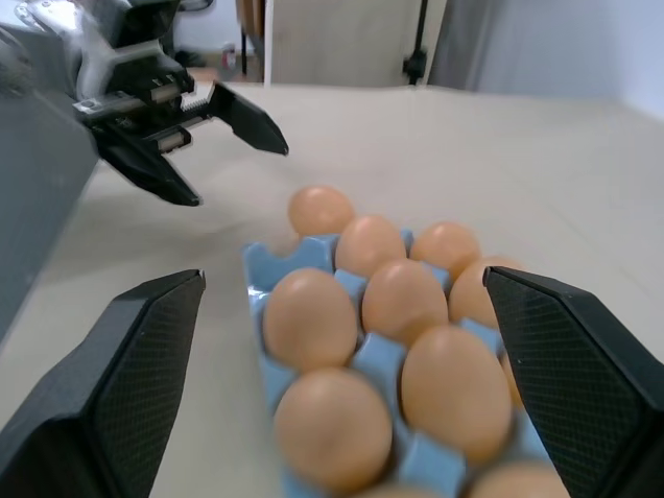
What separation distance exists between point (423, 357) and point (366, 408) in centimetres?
3.3

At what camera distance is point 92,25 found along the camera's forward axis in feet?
0.767

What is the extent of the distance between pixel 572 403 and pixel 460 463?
4.25 inches

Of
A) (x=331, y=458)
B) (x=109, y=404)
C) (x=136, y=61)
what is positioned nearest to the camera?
(x=109, y=404)

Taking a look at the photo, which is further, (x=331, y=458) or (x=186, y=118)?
(x=186, y=118)

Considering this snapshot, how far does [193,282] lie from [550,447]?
0.262 feet

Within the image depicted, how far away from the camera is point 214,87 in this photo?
293mm

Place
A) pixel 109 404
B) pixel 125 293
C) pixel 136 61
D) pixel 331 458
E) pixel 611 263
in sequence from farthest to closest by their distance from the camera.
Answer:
1. pixel 611 263
2. pixel 136 61
3. pixel 331 458
4. pixel 125 293
5. pixel 109 404

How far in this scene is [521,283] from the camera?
0.285 ft

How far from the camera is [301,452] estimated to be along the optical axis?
0.504 ft

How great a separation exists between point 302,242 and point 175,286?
0.610 feet

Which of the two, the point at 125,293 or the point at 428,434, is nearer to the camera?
the point at 125,293

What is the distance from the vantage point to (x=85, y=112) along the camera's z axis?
0.233 metres

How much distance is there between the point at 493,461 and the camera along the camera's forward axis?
6.48 inches

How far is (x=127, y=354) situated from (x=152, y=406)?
0.042ft

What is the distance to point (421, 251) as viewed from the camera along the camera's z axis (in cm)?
27.0

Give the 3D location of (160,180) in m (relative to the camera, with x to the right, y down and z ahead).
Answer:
(-0.095, -0.038, 0.226)

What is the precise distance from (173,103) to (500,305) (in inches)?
9.57

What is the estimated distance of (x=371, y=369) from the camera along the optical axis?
191mm

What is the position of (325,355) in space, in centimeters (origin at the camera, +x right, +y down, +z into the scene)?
(-0.3, 4.9, 18.9)

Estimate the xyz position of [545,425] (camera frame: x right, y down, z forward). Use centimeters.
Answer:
(4.0, 3.3, 7.6)

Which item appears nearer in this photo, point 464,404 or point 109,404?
point 109,404

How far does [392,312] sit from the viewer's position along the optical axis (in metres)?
0.208
